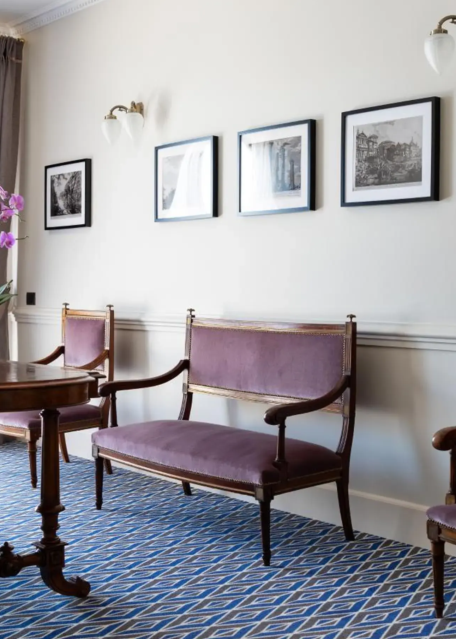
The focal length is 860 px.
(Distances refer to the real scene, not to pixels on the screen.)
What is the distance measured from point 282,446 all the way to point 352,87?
1905mm

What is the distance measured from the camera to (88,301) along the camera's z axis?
6.36m

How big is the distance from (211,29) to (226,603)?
343 centimetres

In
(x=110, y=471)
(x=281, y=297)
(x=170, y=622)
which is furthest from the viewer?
(x=110, y=471)

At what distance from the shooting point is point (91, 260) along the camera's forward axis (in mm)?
6334

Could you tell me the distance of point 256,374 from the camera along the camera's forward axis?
469cm

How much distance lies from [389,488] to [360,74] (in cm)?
212

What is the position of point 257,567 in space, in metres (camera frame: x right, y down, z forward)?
(0.13, 1.12, 3.92)

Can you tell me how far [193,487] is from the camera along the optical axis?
549cm

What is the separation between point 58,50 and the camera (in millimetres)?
6644

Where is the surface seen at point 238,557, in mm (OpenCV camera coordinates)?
(52, 1108, 4044)

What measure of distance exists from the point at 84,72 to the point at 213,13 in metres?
1.46

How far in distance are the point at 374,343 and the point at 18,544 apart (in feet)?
6.56

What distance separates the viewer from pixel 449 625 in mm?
3200

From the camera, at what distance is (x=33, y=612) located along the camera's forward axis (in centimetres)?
339

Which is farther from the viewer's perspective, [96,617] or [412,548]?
[412,548]

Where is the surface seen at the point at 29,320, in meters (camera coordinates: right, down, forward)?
(-1.58, 0.01, 6.97)

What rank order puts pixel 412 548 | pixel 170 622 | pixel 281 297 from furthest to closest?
pixel 281 297, pixel 412 548, pixel 170 622

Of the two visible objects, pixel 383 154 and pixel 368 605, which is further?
pixel 383 154

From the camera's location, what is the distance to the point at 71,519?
15.5 feet

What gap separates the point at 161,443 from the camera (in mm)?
4368

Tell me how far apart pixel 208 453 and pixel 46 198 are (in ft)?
11.0

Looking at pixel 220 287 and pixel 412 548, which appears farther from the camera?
pixel 220 287
